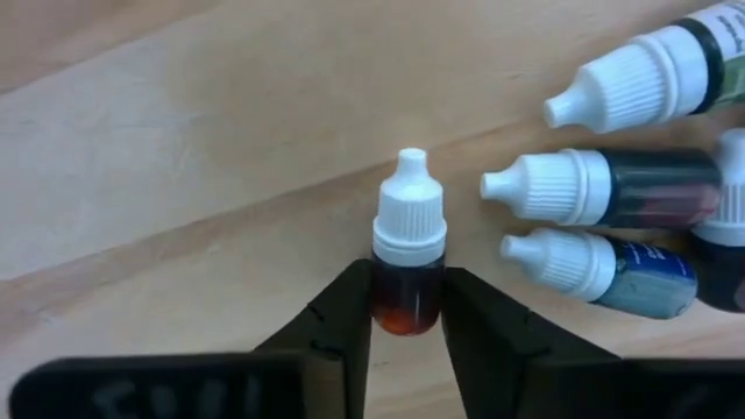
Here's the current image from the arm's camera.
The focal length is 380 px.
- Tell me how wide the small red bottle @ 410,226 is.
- 0.7 in
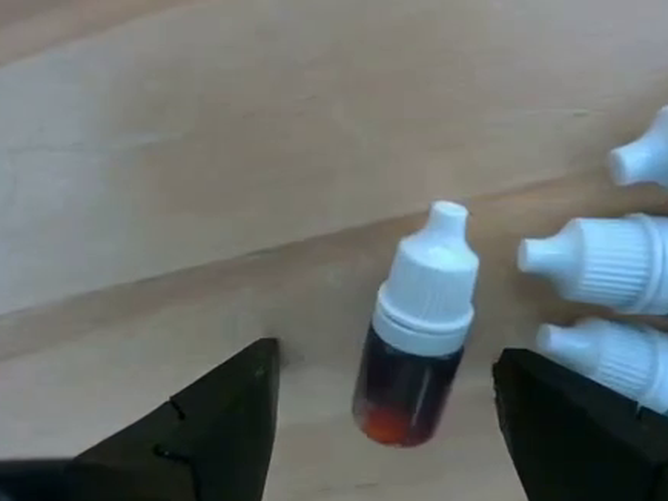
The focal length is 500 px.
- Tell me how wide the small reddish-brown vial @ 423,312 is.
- 0.7 in
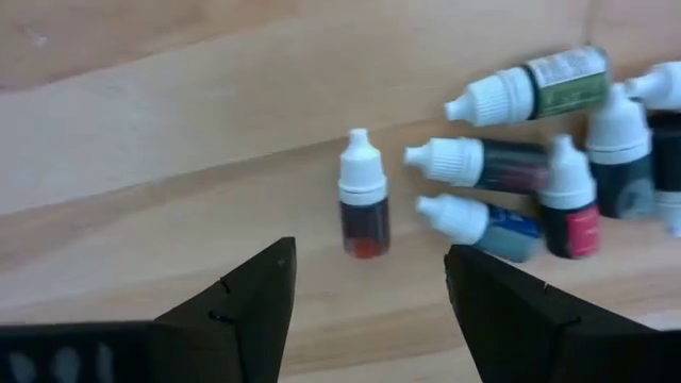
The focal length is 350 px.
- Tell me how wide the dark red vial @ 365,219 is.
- 0.7 in
